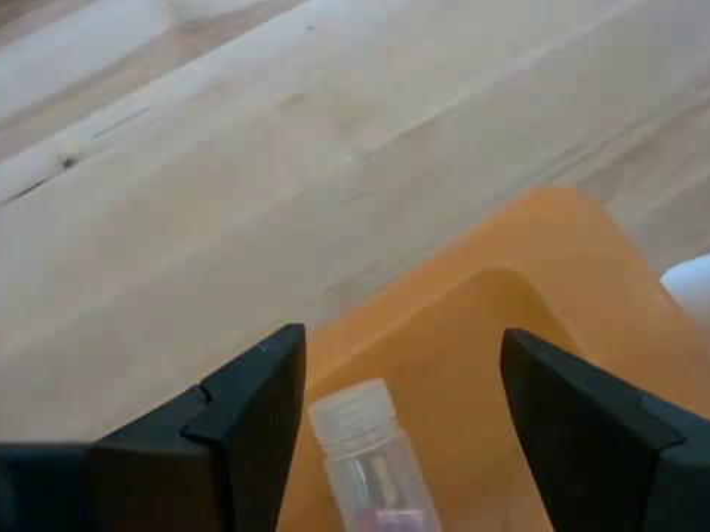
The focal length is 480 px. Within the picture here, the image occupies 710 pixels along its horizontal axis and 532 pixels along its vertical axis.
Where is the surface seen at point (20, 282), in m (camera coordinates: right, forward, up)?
(-0.152, 0.220, -0.007)

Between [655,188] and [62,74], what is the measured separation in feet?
0.960

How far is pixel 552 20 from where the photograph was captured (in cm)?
24.0

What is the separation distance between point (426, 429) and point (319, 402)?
49 mm

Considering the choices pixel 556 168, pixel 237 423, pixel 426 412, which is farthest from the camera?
pixel 556 168

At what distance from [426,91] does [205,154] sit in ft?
0.363

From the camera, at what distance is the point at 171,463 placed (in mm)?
51

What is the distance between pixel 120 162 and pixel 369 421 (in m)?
0.167

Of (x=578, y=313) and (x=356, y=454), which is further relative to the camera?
(x=578, y=313)

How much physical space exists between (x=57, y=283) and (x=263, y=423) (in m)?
0.187

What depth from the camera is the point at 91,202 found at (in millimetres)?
227

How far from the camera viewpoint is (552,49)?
23.6 centimetres

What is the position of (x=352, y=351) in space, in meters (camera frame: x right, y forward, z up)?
(-0.001, 0.209, -0.038)

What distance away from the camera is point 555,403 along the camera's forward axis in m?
0.081

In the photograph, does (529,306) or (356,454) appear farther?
(529,306)

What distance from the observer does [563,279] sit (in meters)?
0.213

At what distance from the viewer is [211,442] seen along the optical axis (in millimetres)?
61

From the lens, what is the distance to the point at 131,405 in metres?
0.208

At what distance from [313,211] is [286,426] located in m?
0.144

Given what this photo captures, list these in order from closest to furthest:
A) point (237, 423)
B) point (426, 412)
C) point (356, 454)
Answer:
point (237, 423), point (356, 454), point (426, 412)

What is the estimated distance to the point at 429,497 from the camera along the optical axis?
0.616 ft

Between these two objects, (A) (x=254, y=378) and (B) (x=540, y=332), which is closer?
(A) (x=254, y=378)

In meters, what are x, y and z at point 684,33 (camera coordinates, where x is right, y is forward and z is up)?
(0.166, 0.236, 0.117)
